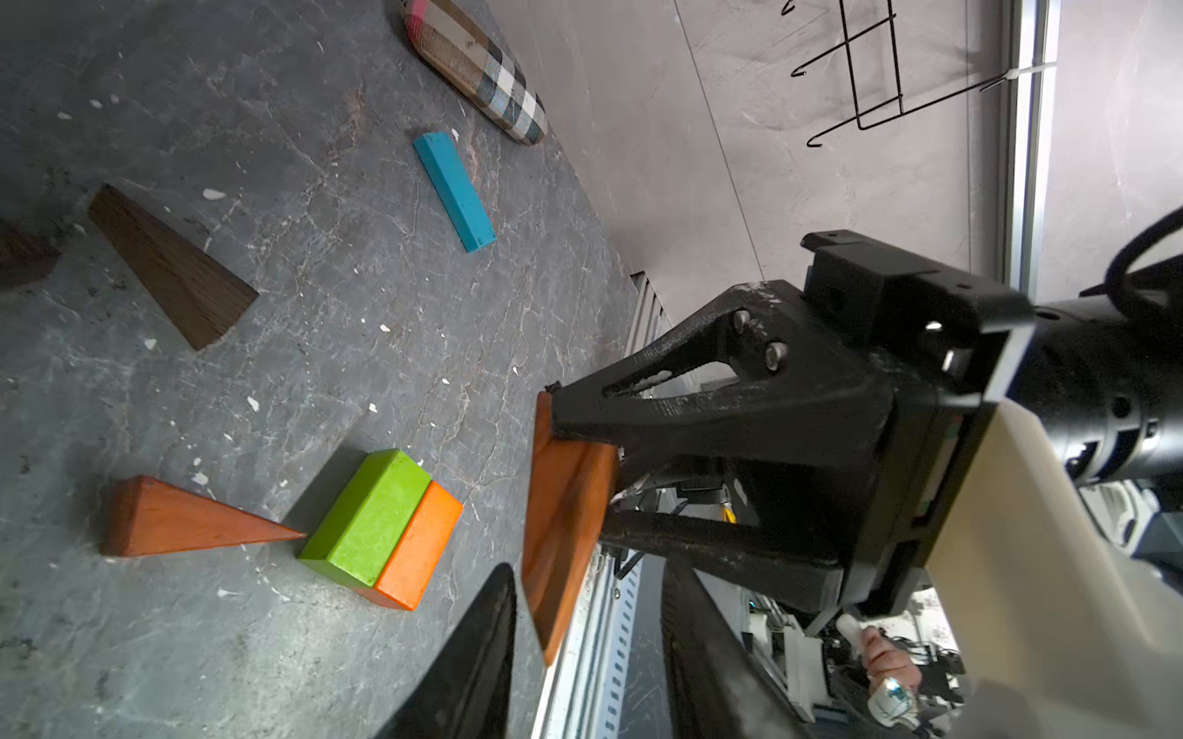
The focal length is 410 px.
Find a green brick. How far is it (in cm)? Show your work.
Location: (351, 545)
Endpoints: (338, 499), (400, 536)
Span in the image = sqrt((400 - 338)**2 + (536 - 499)**2) = 72 px
Real span ~ 3.8 cm
Depth = focal length * real span / span in the image = 410 * 3.8 / 72 = 21.6 cm
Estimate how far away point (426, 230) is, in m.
0.320
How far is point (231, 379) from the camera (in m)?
0.200
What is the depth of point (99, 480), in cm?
15.9
